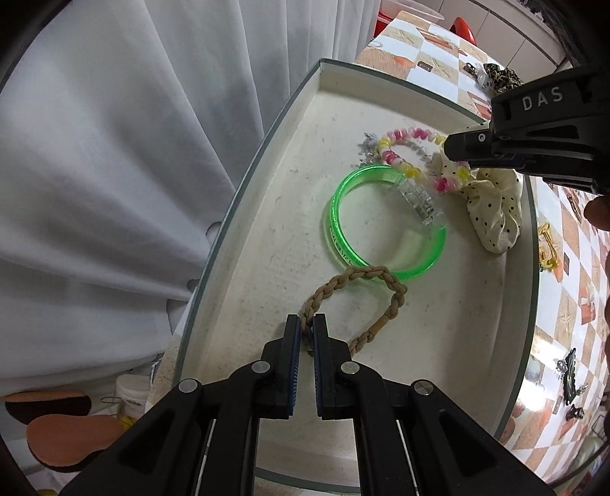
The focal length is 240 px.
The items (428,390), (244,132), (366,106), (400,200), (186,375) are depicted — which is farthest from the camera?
(244,132)

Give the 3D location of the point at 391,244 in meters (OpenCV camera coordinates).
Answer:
(0.054, -0.011, 0.145)

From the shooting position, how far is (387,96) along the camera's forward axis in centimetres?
16.4

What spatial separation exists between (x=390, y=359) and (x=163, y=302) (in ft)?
2.312

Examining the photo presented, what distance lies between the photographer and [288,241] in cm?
14.6

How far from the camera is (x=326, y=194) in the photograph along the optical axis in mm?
153

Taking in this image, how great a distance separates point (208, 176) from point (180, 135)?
0.154 m

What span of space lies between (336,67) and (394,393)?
0.231 meters

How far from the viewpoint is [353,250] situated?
13.7cm

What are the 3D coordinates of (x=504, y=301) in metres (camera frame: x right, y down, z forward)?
(0.157, 0.032, 0.136)

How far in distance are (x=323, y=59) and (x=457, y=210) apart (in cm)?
16.9

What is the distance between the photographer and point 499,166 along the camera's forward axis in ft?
0.328

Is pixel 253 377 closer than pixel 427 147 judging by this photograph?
Yes

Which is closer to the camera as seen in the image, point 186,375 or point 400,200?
point 186,375

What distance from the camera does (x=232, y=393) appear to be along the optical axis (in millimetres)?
64

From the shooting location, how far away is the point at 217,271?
124 millimetres

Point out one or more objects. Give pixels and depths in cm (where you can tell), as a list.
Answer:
- tan braided bracelet (397, 294)
- green bangle (343, 252)
- shallow white box (381, 82): 15.3 cm

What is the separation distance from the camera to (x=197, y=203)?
0.551 metres
